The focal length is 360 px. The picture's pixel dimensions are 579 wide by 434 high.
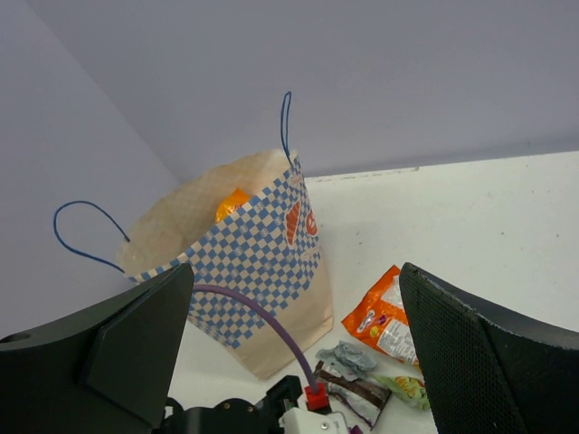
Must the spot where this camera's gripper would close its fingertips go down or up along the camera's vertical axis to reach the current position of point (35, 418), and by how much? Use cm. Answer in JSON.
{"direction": "down", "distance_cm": 1.8}

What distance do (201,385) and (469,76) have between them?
0.726 meters

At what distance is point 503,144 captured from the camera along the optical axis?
27.33 inches

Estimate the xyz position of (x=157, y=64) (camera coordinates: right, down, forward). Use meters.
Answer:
(-0.309, -0.352, 0.785)

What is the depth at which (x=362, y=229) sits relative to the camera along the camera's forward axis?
72.8cm

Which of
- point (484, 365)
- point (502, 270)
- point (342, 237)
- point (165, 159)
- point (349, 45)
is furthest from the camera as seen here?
point (165, 159)

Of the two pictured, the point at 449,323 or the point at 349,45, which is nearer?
the point at 449,323

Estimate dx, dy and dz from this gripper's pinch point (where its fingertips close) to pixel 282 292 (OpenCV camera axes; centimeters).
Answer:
(-2.0, 9.0, 40.3)

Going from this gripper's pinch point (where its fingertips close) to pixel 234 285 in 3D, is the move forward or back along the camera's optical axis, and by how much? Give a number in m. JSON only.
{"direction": "forward", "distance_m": 0.362}

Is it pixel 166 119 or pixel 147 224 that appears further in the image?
pixel 166 119

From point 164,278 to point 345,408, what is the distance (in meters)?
0.480

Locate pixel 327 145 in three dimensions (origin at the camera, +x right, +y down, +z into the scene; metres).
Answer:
(0.072, -0.179, 0.822)

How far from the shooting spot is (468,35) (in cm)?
56.4

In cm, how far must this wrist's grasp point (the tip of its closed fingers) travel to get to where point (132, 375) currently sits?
7.3

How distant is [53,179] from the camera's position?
0.789 meters

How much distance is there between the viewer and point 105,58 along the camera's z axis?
81.3 cm

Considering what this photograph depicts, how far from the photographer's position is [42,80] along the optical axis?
0.778 m

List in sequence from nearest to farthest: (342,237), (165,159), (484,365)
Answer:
(484,365)
(342,237)
(165,159)

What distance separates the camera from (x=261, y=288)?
0.535m

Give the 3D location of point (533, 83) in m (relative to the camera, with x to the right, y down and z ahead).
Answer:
(0.399, -0.234, 0.592)

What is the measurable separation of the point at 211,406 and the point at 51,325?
605 millimetres

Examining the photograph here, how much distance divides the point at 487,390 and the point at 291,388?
352 millimetres

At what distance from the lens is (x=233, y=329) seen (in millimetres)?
524

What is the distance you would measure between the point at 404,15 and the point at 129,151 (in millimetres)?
754

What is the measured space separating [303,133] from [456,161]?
33.9 centimetres

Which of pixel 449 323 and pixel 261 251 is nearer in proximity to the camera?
pixel 449 323

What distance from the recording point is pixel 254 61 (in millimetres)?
709
